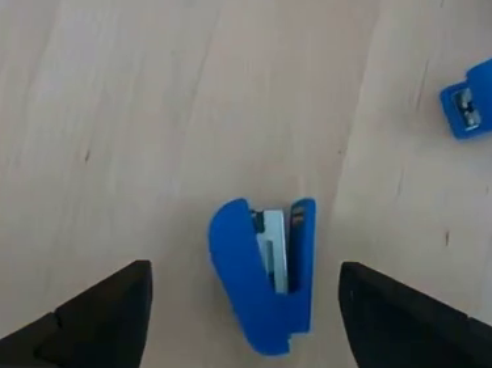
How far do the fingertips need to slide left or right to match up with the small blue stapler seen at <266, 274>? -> Right: 5 millimetres
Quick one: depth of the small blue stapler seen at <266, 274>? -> 104 millimetres
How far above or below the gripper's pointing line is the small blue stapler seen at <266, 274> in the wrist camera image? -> Up: 4 millimetres
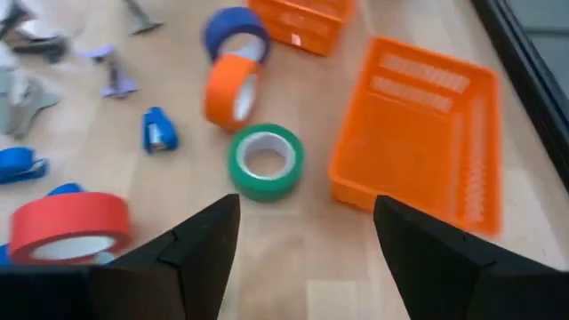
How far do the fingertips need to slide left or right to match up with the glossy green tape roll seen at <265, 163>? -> Left: 27 millimetres
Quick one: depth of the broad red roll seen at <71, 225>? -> 162 millimetres
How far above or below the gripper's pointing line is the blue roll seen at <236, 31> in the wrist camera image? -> Up: 71 millimetres
